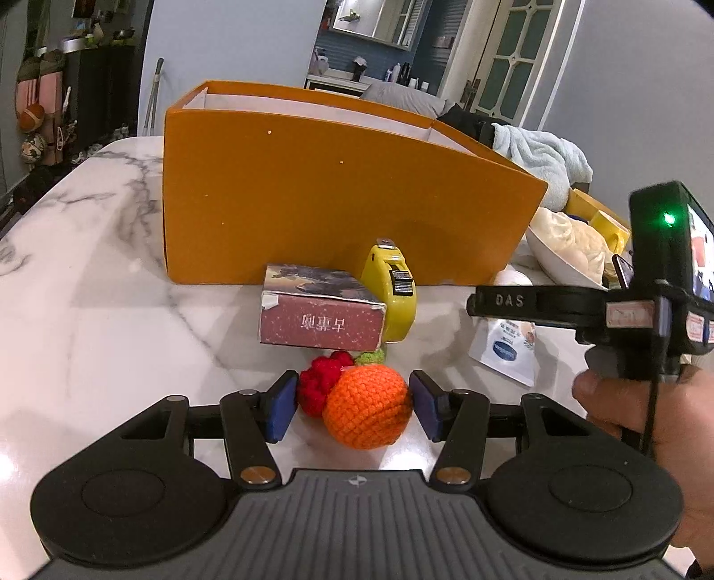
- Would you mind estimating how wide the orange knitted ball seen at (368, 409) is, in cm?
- Probably around 3.4 cm.
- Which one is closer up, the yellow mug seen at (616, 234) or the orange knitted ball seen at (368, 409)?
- The orange knitted ball is closer to the camera.
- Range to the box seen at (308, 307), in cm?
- The camera is 13.9 cm from the box seen at (308, 307).
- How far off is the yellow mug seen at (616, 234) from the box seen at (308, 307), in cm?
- It's about 57.1 cm.
